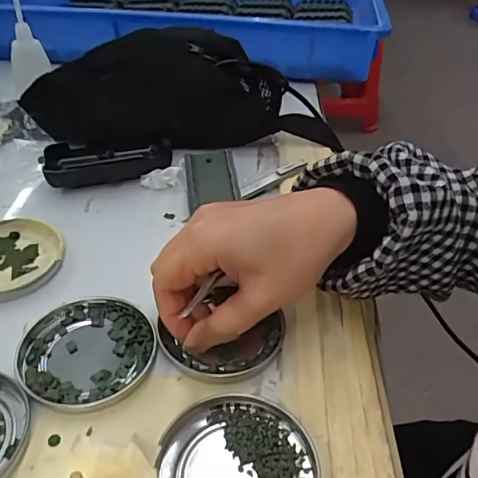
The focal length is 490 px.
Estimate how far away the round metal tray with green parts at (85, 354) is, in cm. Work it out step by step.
Edge pixels: (15, 354), (156, 354)
Physical size ~ 8.4 cm
Apparent size = 156 - 15 = 141 px
Distance from the camera = focal length * physical size / apparent size = 490 * 8.4 / 141 = 29.2 cm
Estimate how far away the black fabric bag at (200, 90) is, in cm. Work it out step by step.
Edge pixels: (18, 104), (312, 106)
Physical size ~ 29.8 cm
Apparent size = sqrt((312 - 18)**2 + (106 - 104)**2) = 294 px
Distance from the camera = focal length * physical size / apparent size = 490 * 29.8 / 294 = 49.7 cm
